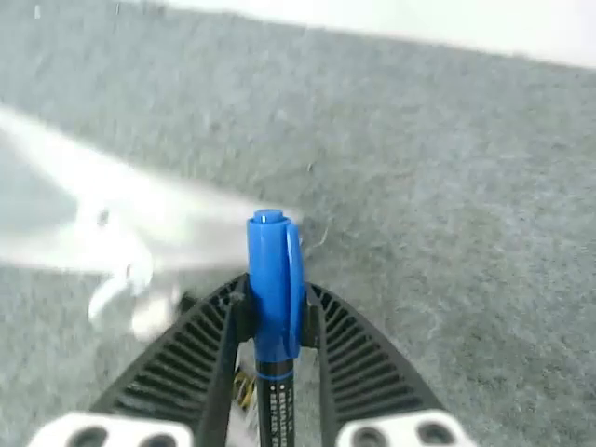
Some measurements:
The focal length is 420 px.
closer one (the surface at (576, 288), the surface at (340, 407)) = surface at (340, 407)
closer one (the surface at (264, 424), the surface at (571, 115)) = surface at (264, 424)
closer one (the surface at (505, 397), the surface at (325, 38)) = surface at (505, 397)
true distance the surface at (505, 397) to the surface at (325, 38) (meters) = 0.40
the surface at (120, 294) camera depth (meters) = 0.33
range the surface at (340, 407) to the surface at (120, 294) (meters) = 0.29
